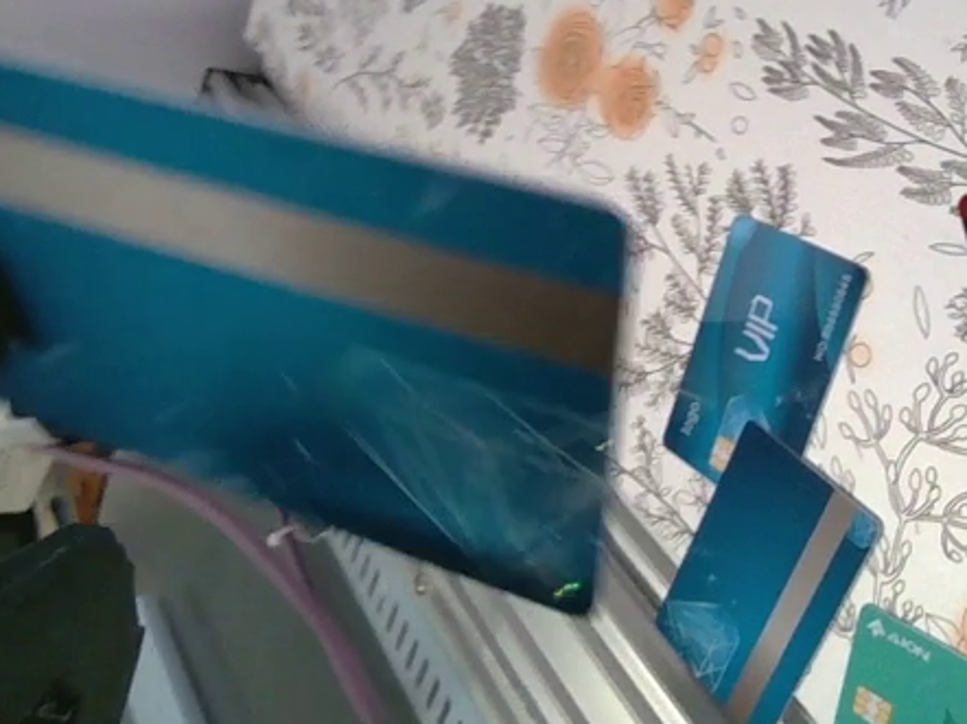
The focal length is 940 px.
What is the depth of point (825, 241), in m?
0.28
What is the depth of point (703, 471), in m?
0.31
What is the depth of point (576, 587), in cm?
8.6
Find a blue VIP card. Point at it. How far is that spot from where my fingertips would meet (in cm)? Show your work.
Where the fingertips would meet: pixel (578, 570), depth ~ 9.5 cm
Blue VIP card: pixel (790, 287), depth ~ 29.1 cm
Ahead = object depth - fingertip depth = 29.1 - 9.5 = 19.6 cm
Right of the fingertips ~ 7.0 cm
Down from the fingertips ~ -1.8 cm
Straight-line distance = sqrt(ahead**2 + right**2 + down**2) = sqrt(19.6**2 + 7.0**2 + (-1.8)**2) = 20.9 cm
